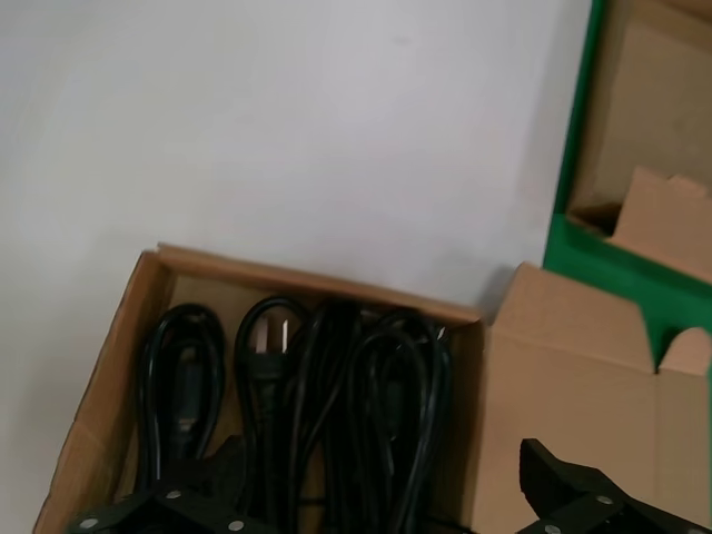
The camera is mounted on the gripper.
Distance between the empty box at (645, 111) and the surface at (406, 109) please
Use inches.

8.4 inches.

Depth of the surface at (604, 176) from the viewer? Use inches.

13.5 inches.

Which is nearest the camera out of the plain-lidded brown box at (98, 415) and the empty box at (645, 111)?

The plain-lidded brown box.

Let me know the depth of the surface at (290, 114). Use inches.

11.6 inches.

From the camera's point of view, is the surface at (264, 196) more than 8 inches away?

Yes.

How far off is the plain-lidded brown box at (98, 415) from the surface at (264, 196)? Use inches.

6.0 inches.

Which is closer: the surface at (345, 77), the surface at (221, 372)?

The surface at (221, 372).

